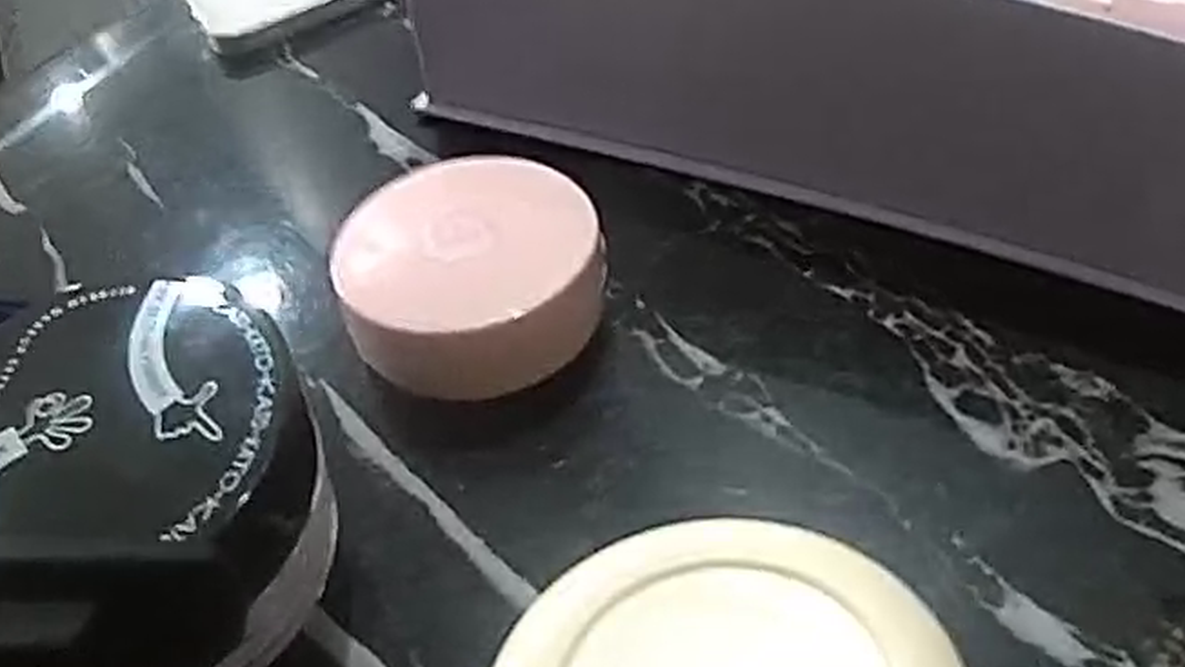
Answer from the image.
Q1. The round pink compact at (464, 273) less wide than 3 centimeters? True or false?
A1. False.

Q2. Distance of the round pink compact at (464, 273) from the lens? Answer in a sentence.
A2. The distance between the lens and the round pink compact at (464, 273) is 19.2 centimeters.

